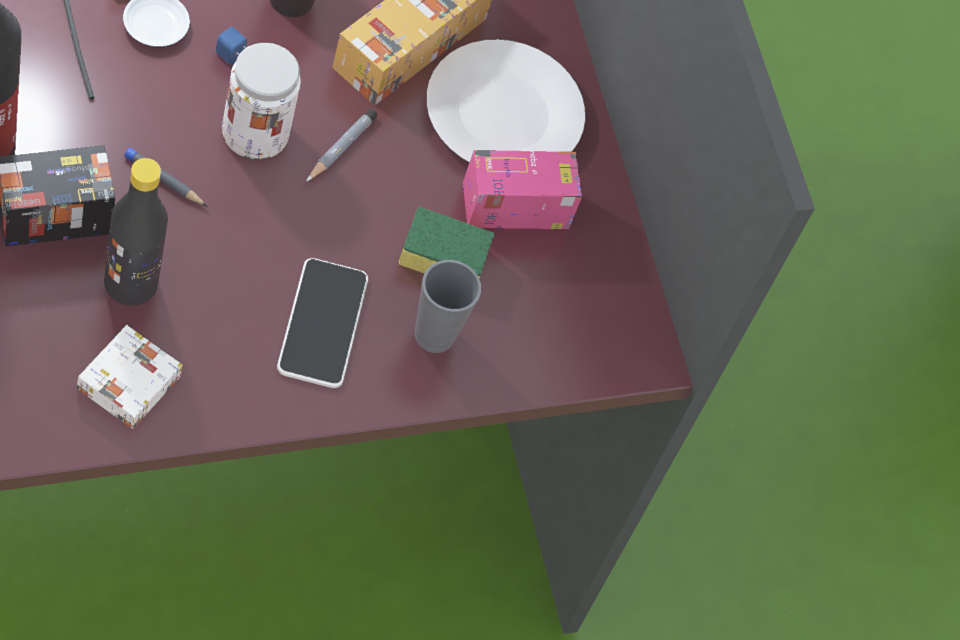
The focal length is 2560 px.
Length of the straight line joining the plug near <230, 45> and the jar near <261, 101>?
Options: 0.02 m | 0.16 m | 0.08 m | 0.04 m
0.16 m
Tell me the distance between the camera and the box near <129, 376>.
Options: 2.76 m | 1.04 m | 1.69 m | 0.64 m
2.76 m
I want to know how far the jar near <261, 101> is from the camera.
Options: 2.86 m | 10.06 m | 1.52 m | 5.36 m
2.86 m
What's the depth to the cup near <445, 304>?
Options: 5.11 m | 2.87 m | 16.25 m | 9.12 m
2.87 m
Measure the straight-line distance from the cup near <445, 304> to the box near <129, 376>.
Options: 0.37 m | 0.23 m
0.37 m
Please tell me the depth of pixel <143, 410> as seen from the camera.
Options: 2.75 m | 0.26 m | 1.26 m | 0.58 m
2.75 m
